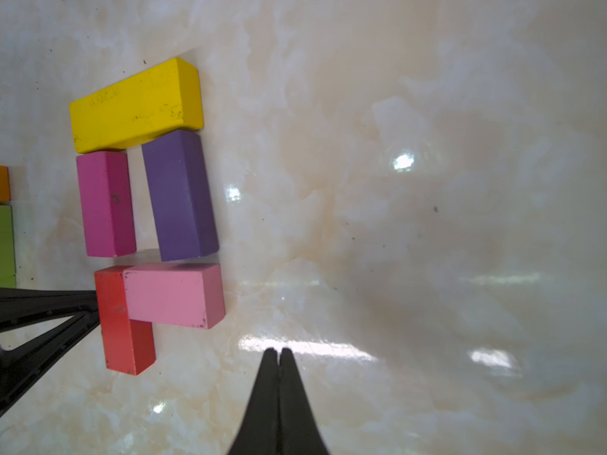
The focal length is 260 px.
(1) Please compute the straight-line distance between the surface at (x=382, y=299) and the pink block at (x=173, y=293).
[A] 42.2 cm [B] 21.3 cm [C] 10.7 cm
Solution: [C] 10.7 cm
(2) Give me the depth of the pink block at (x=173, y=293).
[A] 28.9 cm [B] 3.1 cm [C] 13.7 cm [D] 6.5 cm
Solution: [C] 13.7 cm
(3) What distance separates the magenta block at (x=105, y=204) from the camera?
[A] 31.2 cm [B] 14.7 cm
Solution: [B] 14.7 cm
